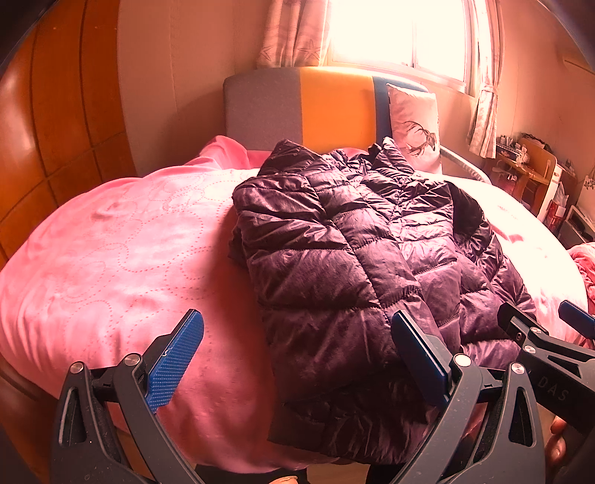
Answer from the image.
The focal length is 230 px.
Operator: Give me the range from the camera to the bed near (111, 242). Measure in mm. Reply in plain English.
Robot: Looking through the camera, the bed near (111, 242) is about 343 mm away.
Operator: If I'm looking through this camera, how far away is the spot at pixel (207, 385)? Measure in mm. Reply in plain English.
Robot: Along the camera's viewing axis, the spot at pixel (207, 385) is 171 mm out.
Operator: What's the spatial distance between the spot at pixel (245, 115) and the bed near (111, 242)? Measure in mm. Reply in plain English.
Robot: The straight-line distance between the spot at pixel (245, 115) and the bed near (111, 242) is 922 mm.
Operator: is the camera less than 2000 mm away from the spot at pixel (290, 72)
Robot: Yes
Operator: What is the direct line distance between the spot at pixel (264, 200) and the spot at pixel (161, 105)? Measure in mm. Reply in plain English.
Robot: Measured in 3D, the distance from the spot at pixel (264, 200) to the spot at pixel (161, 105) is 1469 mm.
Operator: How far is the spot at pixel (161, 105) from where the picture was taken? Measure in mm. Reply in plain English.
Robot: Along the camera's viewing axis, the spot at pixel (161, 105) is 1078 mm out.
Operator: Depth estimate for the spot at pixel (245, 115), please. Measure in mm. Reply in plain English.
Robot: Along the camera's viewing axis, the spot at pixel (245, 115) is 988 mm out.
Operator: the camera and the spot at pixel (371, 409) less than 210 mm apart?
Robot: Yes
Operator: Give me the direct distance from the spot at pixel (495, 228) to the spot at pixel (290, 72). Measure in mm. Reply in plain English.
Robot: The real-world distance between the spot at pixel (495, 228) and the spot at pixel (290, 72) is approximately 1112 mm.
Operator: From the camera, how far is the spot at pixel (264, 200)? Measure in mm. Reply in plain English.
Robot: From where the picture was taken, the spot at pixel (264, 200) is about 258 mm away.
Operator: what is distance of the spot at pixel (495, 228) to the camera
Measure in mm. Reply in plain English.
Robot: Along the camera's viewing axis, the spot at pixel (495, 228) is 378 mm out.
